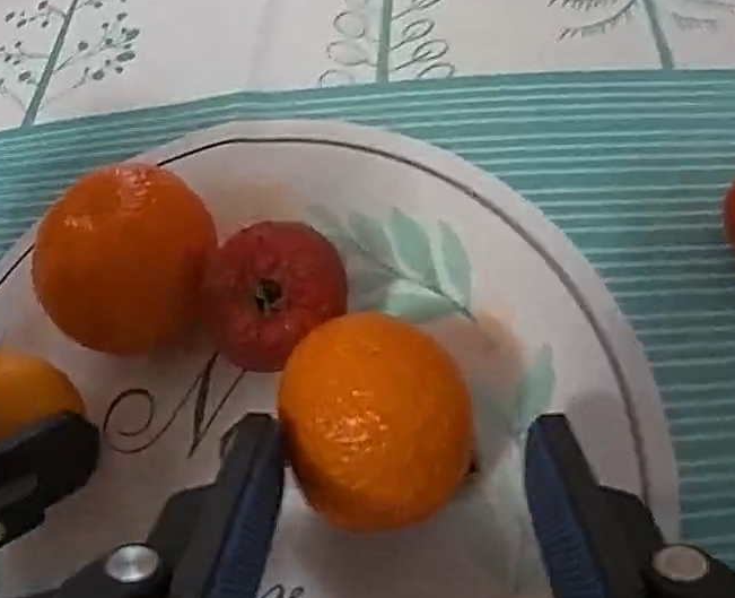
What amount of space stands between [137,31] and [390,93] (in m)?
0.103

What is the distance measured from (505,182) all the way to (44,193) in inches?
5.53

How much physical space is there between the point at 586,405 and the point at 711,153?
7.3 centimetres

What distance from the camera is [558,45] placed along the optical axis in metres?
0.180

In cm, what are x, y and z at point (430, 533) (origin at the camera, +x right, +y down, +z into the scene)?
(1.3, 4.8, 13.6)

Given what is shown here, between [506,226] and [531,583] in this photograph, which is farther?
[506,226]

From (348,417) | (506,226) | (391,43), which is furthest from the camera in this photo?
(391,43)

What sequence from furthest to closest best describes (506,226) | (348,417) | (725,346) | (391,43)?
(391,43)
(506,226)
(725,346)
(348,417)

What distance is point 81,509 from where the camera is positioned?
0.154m

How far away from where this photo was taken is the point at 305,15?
205 mm

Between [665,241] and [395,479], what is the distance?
0.086 m

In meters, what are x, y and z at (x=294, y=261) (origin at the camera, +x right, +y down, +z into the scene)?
(-0.015, -0.007, 0.139)

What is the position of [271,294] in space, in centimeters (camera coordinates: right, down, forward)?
(-1.9, -0.1, 13.8)

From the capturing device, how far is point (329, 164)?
17.9cm

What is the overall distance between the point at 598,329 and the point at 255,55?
13.2 centimetres

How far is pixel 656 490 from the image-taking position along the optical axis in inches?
5.05

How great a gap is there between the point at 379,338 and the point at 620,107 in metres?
0.097

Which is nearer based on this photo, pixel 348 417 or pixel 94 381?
pixel 348 417

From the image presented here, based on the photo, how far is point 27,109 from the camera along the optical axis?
0.220 meters

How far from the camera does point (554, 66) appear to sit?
6.96 inches

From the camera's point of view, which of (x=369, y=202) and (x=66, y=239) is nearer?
(x=66, y=239)

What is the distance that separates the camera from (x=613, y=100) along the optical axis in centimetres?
16.8

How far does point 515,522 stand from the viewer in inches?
5.24
